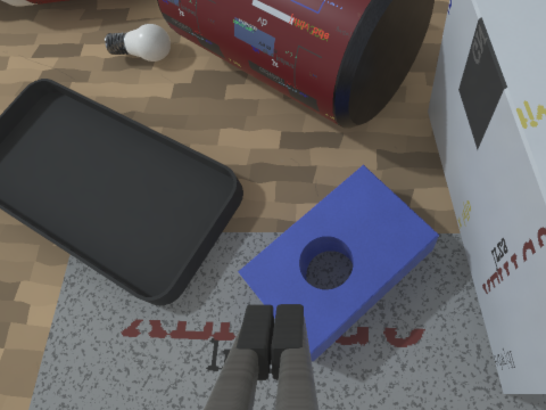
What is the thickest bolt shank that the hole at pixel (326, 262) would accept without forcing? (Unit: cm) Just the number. 2.1
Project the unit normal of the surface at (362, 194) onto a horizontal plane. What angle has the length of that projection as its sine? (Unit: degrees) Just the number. 0
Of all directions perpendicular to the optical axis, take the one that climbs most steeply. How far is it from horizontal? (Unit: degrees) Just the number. 25
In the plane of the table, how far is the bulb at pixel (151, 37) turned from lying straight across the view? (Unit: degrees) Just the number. 6
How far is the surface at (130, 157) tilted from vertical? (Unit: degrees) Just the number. 90
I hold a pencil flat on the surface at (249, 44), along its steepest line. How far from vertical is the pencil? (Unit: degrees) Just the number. 20
